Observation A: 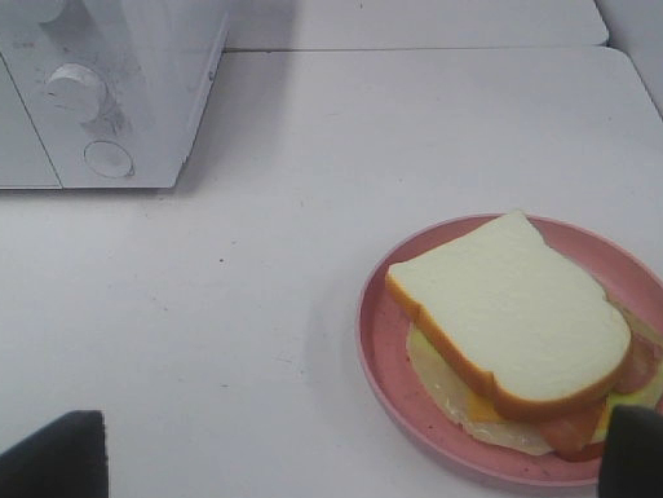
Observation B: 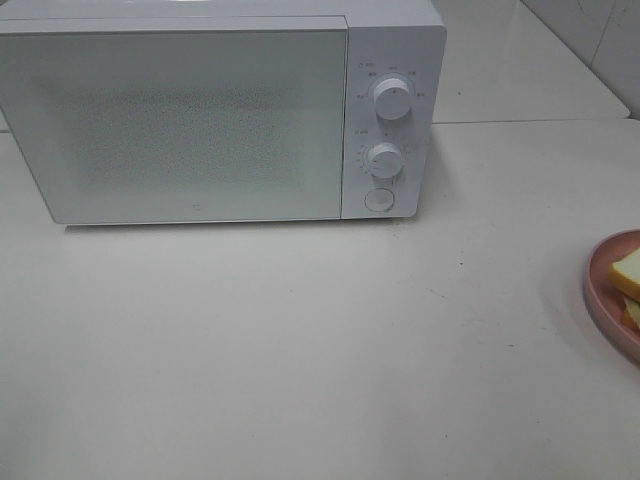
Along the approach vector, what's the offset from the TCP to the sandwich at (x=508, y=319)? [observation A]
9.6 in
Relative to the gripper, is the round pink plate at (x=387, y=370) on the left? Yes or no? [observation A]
no
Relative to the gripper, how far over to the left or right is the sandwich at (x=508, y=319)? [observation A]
right by 3.8 in
